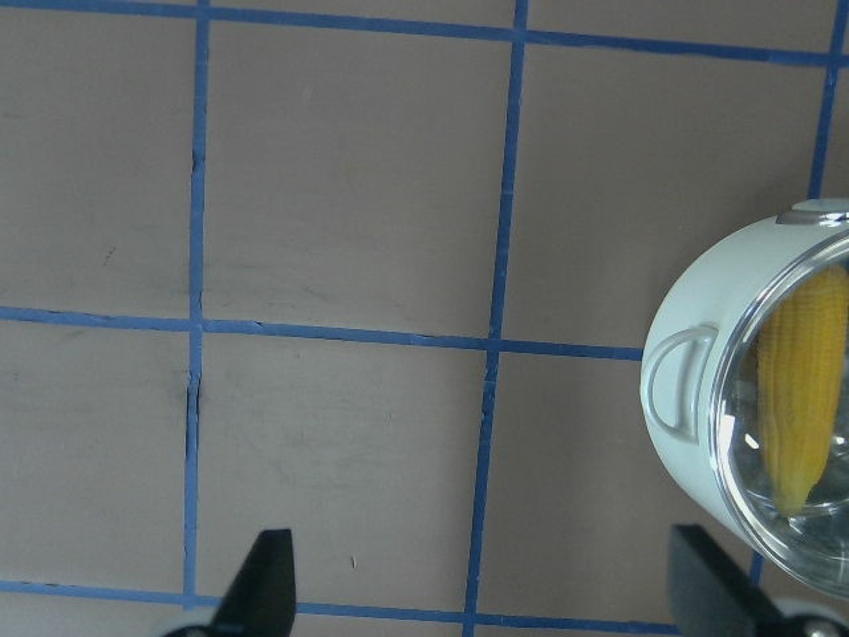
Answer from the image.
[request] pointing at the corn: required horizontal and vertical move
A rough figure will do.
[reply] right 23 centimetres; up 2 centimetres
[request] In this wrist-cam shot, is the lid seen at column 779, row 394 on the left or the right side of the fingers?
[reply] right
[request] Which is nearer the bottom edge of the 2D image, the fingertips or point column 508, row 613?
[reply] point column 508, row 613
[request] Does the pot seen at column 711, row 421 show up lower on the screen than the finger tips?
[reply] no
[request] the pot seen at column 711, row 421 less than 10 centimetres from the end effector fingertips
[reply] no
